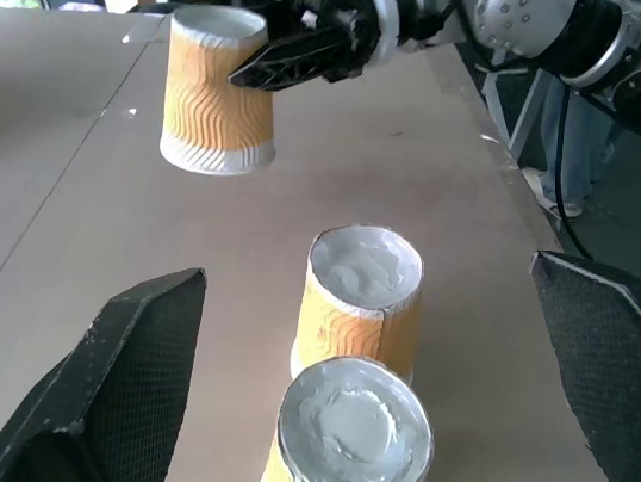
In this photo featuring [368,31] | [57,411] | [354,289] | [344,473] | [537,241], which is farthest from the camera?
[537,241]

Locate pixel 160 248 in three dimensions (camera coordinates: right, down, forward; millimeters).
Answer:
(-108, 5, 319)

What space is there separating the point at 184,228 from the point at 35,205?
0.394 ft

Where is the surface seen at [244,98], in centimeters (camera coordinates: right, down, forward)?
(-4.8, -9.1, 30.4)

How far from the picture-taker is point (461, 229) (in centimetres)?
34.2

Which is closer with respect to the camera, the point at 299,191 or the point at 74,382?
the point at 74,382

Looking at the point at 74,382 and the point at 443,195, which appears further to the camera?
the point at 443,195

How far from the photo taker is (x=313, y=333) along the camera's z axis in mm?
209

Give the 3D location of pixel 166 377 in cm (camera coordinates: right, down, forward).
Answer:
(-2.6, 2.3, 7.8)

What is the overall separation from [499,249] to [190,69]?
23.6 cm

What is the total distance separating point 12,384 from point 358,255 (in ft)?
0.648

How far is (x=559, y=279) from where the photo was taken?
9.0 centimetres

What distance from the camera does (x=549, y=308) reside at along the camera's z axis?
0.093 meters

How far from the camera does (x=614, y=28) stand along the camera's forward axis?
30.5cm

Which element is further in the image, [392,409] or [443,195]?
[443,195]

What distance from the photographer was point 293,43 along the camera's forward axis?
26.7 cm

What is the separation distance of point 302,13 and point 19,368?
0.262m

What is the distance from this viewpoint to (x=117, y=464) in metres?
0.062

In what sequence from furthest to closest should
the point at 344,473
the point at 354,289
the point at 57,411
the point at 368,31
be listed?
the point at 368,31 > the point at 354,289 > the point at 344,473 > the point at 57,411

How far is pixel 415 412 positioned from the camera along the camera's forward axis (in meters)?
0.154

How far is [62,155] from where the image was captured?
1.304ft

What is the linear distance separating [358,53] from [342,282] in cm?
15.0

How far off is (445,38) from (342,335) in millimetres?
217
